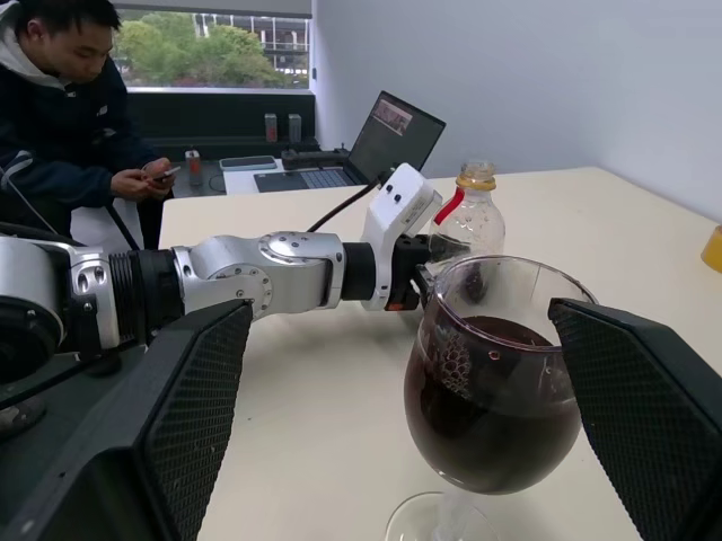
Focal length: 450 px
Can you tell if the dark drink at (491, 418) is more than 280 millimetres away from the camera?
No.

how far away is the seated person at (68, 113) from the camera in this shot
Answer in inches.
Close to 38.1 inches.

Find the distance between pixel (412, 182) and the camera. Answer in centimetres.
About 33.8 centimetres from the camera.

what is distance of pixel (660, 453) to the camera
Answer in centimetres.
Depth: 6.8 centimetres.

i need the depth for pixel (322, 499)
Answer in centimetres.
26.5 centimetres or so.

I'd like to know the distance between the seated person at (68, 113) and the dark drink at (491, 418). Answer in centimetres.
Roughly 113.3 centimetres in a straight line.

